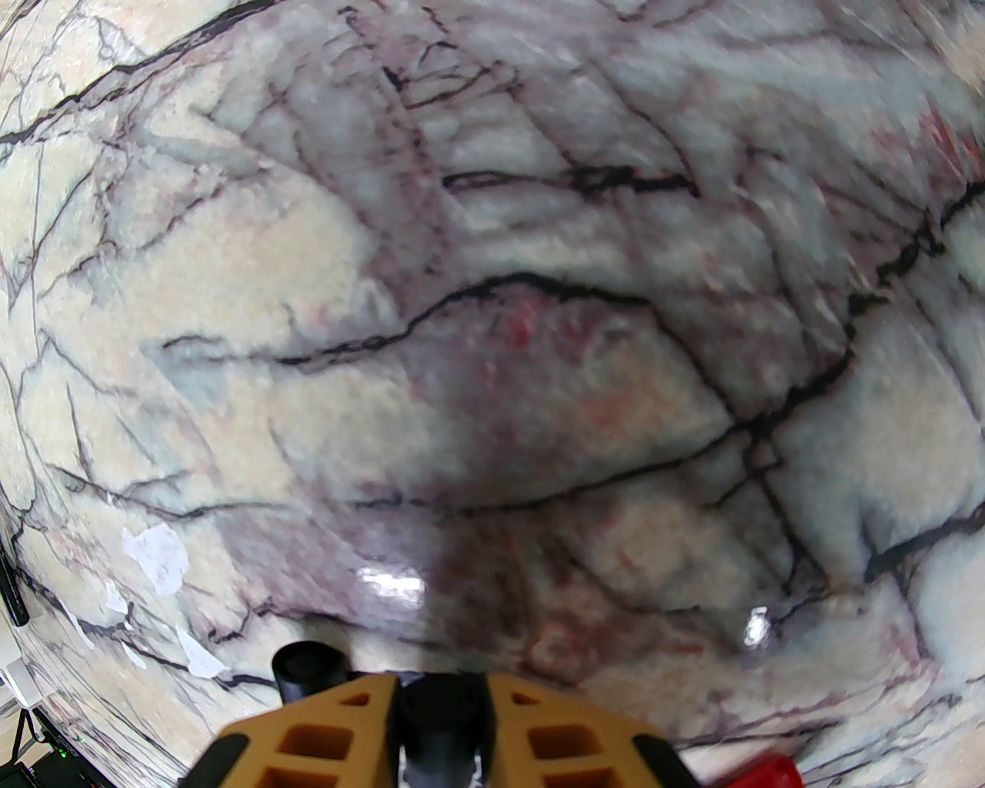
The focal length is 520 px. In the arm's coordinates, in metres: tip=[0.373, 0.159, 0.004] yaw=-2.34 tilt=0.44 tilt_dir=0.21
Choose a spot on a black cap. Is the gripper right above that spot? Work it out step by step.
Black cap: pixel (440, 723)
Spot straight below the gripper: (456, 656)
Offset right in the picture ≈ 0.004 m
Offset up in the picture ≈ -0.002 m
Picture right, in the arm's axes = (cos(yaw), sin(yaw)) = (cos(-2.34), sin(-2.34)) = (-0.696, -0.718)
Picture up, in the arm's axes = (-sin(yaw), cos(yaw)) = (0.718, -0.696)
Move = offset right * picture right + offset up * picture up = 0.004 * (-0.696, -0.718) + (-0.002) * (0.718, -0.696) = (-0.004, -0.001) m
Target = tip + move = (0.373, 0.159) + (-0.004, -0.001) = (0.369, 0.158) m
Length of the move = sqrt((-0.004)^2 + (-0.001)^2) = 0.004 m
Lined up (within 0.02 m)? 0.004 < 0.02, so yes
